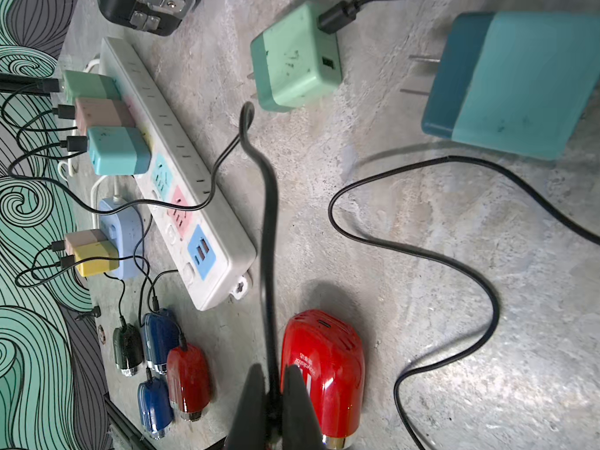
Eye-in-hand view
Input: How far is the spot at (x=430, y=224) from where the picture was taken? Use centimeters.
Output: 15.6 centimeters
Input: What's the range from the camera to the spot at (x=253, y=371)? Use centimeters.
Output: 9.1 centimeters
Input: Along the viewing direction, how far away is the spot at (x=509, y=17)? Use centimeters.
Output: 10.4 centimeters
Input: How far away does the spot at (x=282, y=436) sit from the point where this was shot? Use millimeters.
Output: 81 millimeters
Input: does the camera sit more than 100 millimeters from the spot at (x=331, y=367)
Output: yes
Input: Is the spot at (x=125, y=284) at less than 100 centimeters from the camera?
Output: yes
